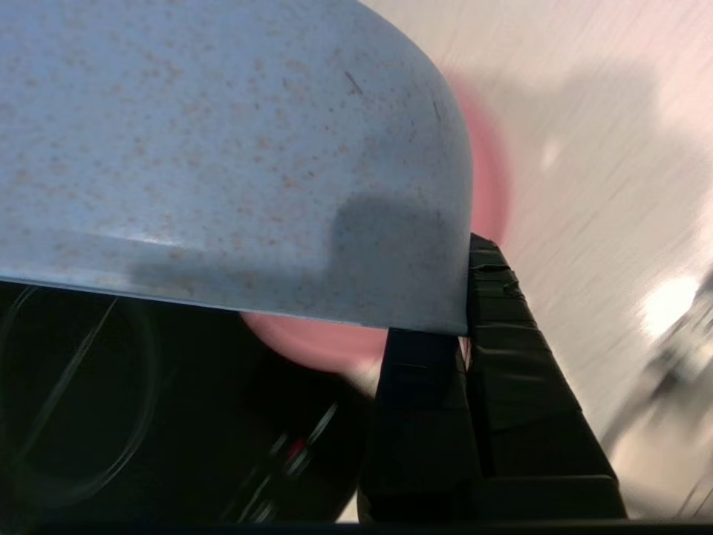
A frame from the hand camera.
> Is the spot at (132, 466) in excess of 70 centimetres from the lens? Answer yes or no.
No
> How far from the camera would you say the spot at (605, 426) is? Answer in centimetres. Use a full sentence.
From the viewpoint of this photo, the spot at (605, 426) is 23.6 centimetres away.
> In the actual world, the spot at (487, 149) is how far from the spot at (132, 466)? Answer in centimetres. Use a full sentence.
Taking depth into account, the spot at (487, 149) and the spot at (132, 466) are 34.1 centimetres apart.
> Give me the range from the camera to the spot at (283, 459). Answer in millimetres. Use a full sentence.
The distance between the lens and the spot at (283, 459) is 324 millimetres.
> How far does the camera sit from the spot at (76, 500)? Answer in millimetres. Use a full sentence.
The distance from the camera to the spot at (76, 500) is 395 millimetres.
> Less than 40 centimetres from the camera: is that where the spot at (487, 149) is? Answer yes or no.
Yes
